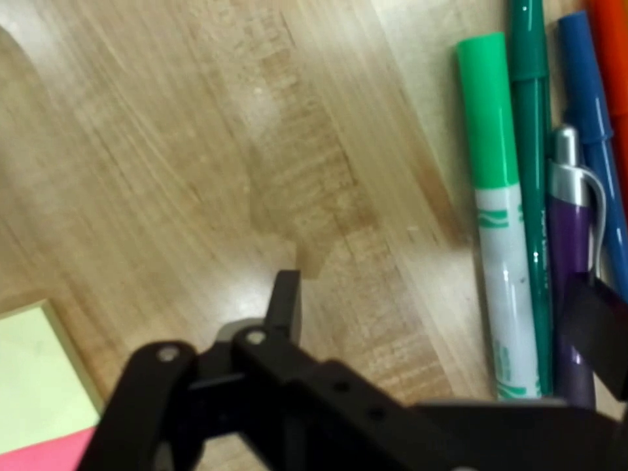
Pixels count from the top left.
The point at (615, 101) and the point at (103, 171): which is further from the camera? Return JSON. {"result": "point at (103, 171)"}
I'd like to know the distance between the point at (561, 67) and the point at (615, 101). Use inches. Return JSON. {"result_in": 0.8}
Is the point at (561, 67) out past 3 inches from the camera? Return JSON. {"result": true}
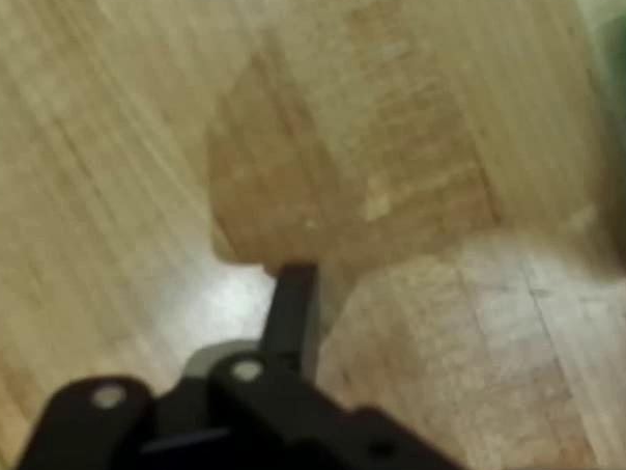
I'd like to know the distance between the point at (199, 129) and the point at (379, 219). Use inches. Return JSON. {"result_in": 1.5}
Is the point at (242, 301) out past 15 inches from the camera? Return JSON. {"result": false}
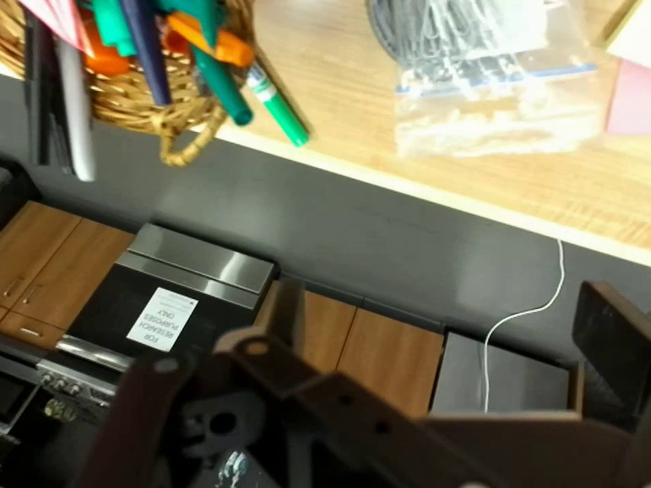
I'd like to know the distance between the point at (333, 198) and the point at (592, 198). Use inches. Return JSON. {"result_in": 66.4}
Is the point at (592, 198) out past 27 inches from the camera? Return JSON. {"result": false}
